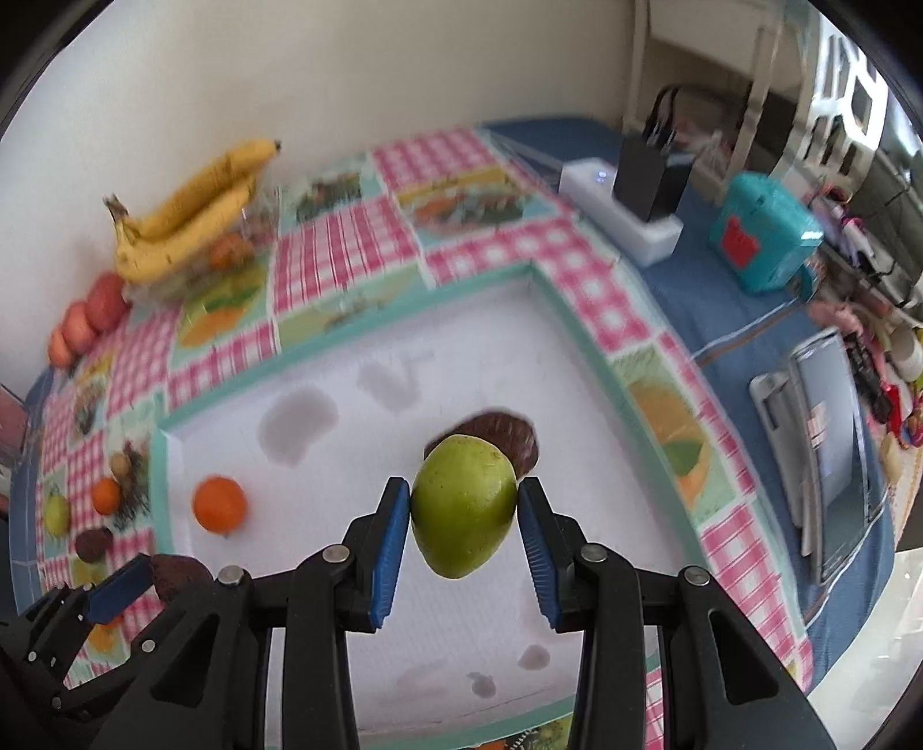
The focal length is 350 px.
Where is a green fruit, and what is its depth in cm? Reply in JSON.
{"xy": [462, 498], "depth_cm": 10.8}
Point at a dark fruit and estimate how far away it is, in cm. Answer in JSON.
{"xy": [507, 431], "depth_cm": 15.7}
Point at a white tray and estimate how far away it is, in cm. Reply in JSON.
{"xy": [389, 389], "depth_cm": 20.7}
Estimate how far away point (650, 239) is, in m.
0.216
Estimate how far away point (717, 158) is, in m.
0.286
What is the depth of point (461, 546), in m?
0.109
